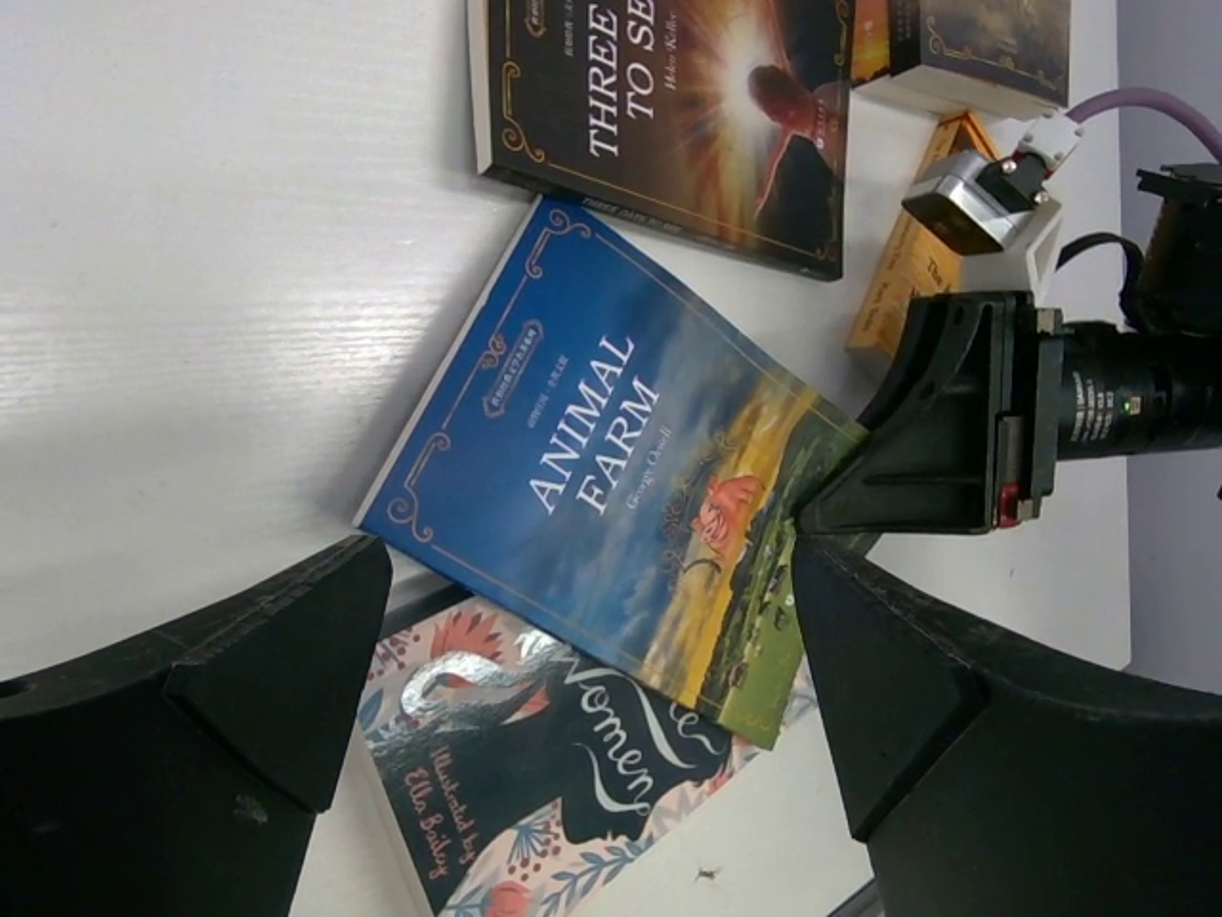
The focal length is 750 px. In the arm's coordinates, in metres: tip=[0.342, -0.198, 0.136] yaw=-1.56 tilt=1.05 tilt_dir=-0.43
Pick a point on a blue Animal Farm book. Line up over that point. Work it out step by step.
Blue Animal Farm book: at (604, 463)
Spot straight below the gripper: (404, 525)
Offset right in the picture ~ 0.076 m
Offset up in the picture ~ 0.019 m
Picture right, in the arm's axes = (cos(yaw), sin(yaw)) = (cos(-1.56), sin(-1.56)) = (0.011, -1.000)
Picture up, in the arm's axes = (-sin(yaw), cos(yaw)) = (1.000, 0.011)
Move = offset right * picture right + offset up * picture up = 0.076 * (0.011, -1.000) + 0.019 * (1.000, 0.011) = (0.020, -0.076) m
New position = tip + move = (0.342, -0.198) + (0.020, -0.076) = (0.362, -0.274) m
Distance to move = sqrt(0.020**2 + (-0.076)**2) = 0.079 m
Lined up already (within 0.02 m)? 0.079 >= 0.02, so no
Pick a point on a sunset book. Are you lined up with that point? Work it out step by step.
Sunset book: at (690, 119)
Spot straight below the gripper: (404, 525)
Offset right in the picture ~ 0.125 m
Offset up in the picture ~ 0.164 m
Picture right, in the arm's axes = (cos(yaw), sin(yaw)) = (cos(-1.56), sin(-1.56)) = (0.011, -1.000)
Picture up, in the arm's axes = (-sin(yaw), cos(yaw)) = (1.000, 0.011)
Move = offset right * picture right + offset up * picture up = 0.125 * (0.011, -1.000) + 0.164 * (1.000, 0.011) = (0.165, -0.123) m
New position = tip + move = (0.342, -0.198) + (0.165, -0.123) = (0.507, -0.321) m
Distance to move = sqrt(0.165**2 + (-0.123)**2) = 0.206 m
Lined up (within 0.02 m)? 0.206 >= 0.02, so no
